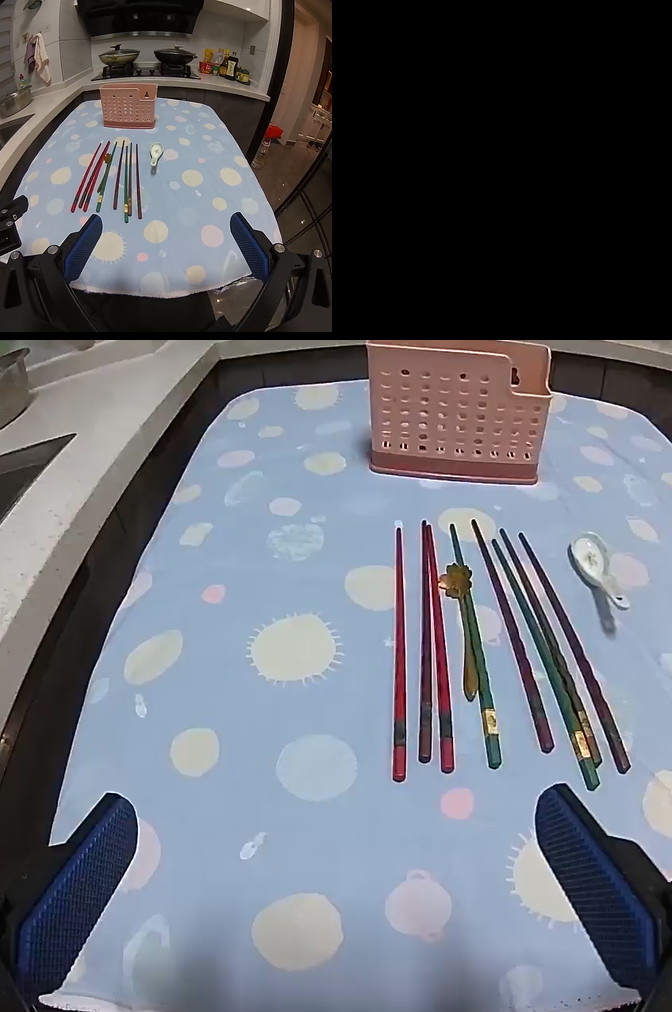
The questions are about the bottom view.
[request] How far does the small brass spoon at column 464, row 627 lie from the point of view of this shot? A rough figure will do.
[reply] approx. 35 cm
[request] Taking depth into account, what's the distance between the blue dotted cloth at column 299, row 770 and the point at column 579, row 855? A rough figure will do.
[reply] approx. 22 cm
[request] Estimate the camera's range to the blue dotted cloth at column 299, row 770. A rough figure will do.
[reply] approx. 29 cm
